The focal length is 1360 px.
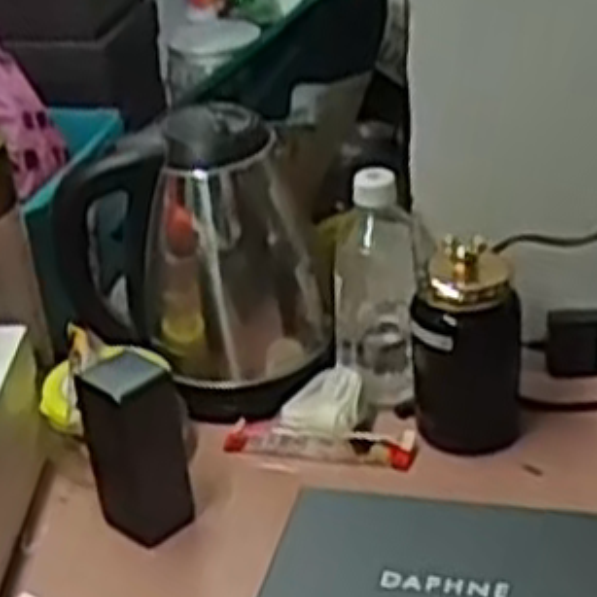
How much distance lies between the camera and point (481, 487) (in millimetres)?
986

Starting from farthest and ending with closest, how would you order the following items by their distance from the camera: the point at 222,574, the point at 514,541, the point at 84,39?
the point at 84,39 > the point at 222,574 > the point at 514,541

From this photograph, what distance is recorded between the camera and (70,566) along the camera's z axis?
924mm

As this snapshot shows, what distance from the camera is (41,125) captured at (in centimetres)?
114.0

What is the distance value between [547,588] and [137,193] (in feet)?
1.48

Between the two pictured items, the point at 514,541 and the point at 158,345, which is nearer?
the point at 514,541

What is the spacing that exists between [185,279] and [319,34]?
20.5 cm

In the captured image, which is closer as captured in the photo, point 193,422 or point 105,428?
point 105,428

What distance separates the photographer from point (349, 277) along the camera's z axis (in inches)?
41.27

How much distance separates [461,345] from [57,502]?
31.4 cm

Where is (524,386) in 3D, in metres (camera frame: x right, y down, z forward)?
(0.178, 0.070, 1.083)

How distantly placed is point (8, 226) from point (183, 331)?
0.15m

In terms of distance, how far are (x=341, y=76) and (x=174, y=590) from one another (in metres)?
0.41

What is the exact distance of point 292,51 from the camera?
101.6cm

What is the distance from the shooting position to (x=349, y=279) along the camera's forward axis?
3.445 feet

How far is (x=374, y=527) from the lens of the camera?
0.78 m

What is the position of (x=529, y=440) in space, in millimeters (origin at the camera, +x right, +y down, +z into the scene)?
(173, 106, 1018)

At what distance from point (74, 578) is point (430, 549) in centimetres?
27.5

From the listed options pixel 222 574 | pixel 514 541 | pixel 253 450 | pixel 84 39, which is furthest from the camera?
pixel 84 39

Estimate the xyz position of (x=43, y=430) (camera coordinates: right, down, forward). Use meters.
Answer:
(-0.190, 0.098, 1.007)

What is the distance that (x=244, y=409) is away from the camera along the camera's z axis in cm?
103.9

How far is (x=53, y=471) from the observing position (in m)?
1.01
